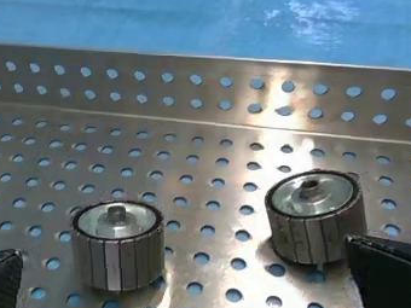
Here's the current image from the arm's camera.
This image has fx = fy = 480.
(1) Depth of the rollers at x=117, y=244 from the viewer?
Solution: roughly 20.1 centimeters
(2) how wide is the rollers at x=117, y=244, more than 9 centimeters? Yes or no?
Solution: no
